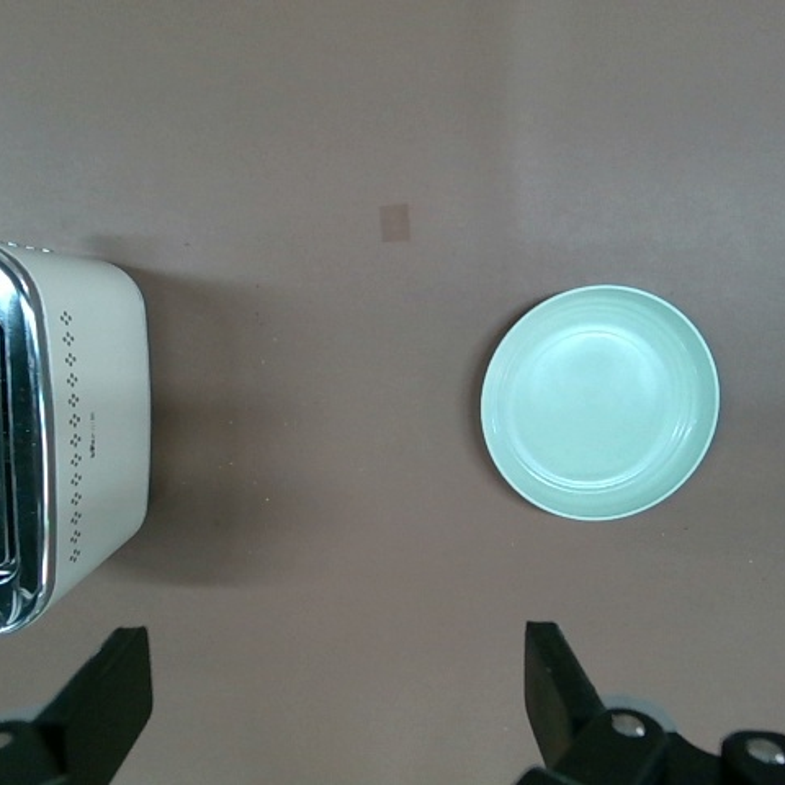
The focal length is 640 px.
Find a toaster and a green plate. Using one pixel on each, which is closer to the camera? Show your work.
Toaster: pixel (13, 344), depth ≈ 36.6 cm
Green plate: pixel (599, 393), depth ≈ 54.3 cm
Comparison: 36.6 < 54.3
Closer to the camera: toaster
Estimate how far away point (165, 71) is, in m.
0.518
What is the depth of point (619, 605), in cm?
57.5
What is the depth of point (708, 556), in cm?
56.8
